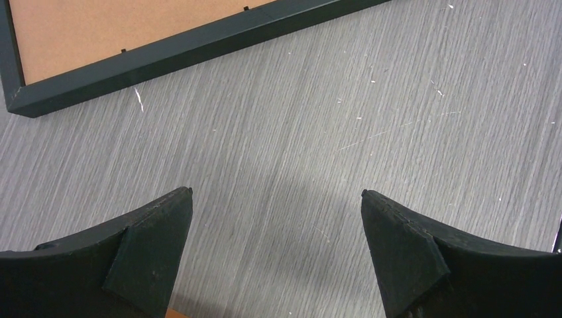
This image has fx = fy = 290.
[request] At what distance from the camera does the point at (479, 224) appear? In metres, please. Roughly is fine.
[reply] It's 0.23 metres away.
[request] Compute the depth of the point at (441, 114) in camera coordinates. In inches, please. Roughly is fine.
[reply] Looks like 9 inches.
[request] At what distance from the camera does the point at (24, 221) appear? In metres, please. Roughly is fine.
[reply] Roughly 0.27 metres.
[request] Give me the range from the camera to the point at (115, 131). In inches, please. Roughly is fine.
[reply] 11 inches from the camera.
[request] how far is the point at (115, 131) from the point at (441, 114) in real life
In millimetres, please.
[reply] Around 293 millimetres, point to point.
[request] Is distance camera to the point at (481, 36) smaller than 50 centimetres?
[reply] Yes.
